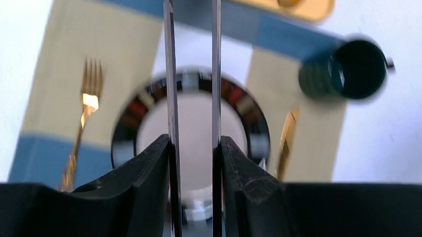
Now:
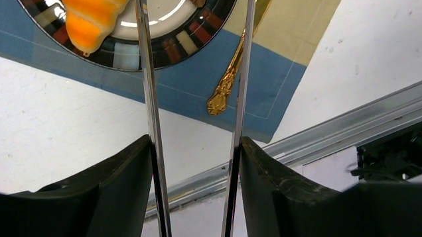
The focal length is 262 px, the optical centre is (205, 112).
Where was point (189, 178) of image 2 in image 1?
out of view
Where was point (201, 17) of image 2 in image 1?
hidden
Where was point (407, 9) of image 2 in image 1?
[387, 134]
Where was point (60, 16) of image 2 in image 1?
hidden
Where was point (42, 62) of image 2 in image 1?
hidden
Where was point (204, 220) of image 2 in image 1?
out of view
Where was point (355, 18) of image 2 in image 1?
[353, 148]
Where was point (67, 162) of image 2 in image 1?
out of view
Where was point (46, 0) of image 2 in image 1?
hidden
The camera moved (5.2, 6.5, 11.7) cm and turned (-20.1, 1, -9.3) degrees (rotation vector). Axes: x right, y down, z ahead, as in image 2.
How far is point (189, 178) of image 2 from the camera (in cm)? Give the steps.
Match in image 1: out of view, so can't triangulate
Depth by eye ≈ 37.6 cm
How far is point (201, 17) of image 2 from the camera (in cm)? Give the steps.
Match in image 1: hidden, so can't triangulate
Depth by eye ≈ 27.8 cm
